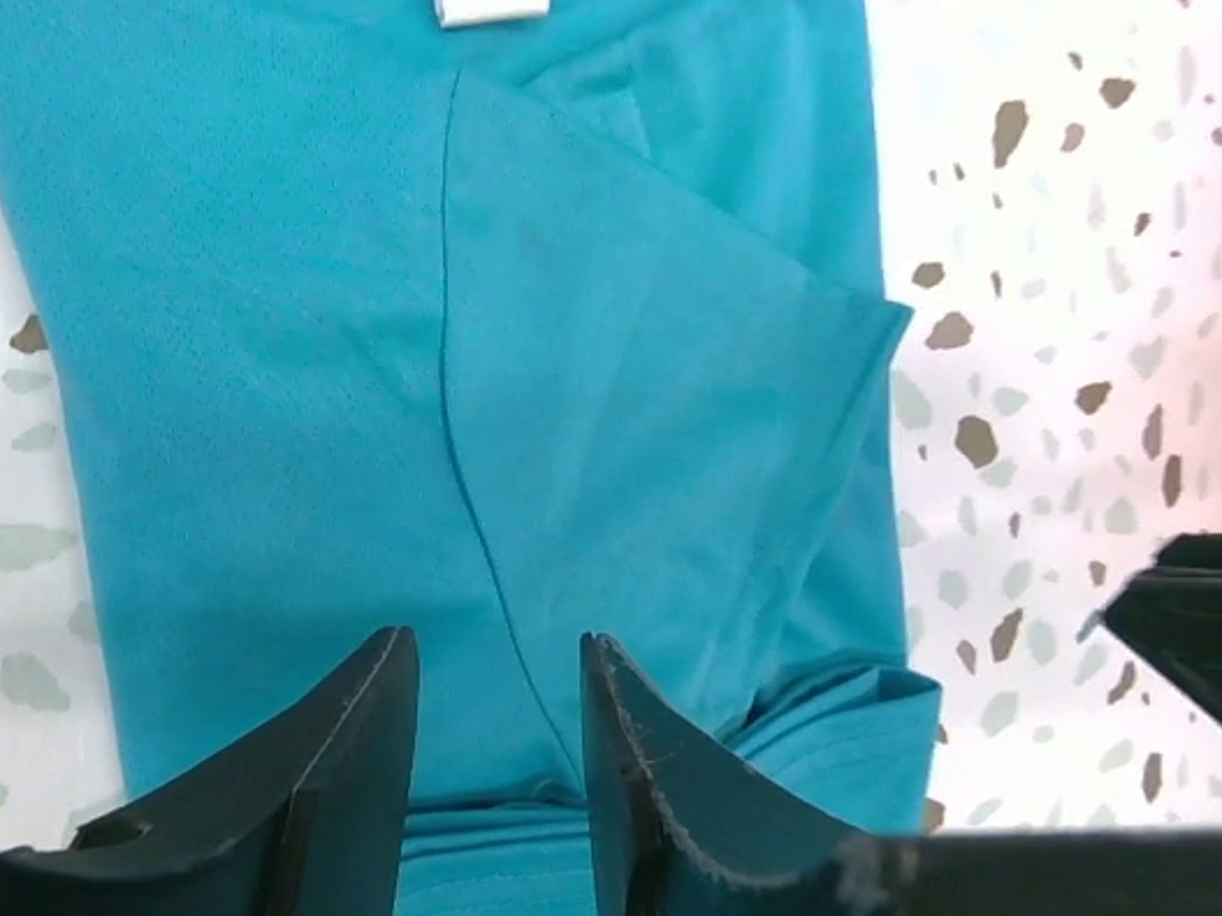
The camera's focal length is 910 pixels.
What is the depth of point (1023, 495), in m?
0.311
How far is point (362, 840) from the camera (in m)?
0.097
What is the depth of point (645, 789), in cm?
8.3
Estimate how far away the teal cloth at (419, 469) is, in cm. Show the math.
Actual span ≈ 20.8 cm
Endpoints: (84, 515), (883, 406)
Apparent span = √((883 - 84)² + (515 - 406)²) = 806 px
Distance from the camera = focal length · actual span / apparent span = 910 · 20.8 / 806 = 23.5 cm
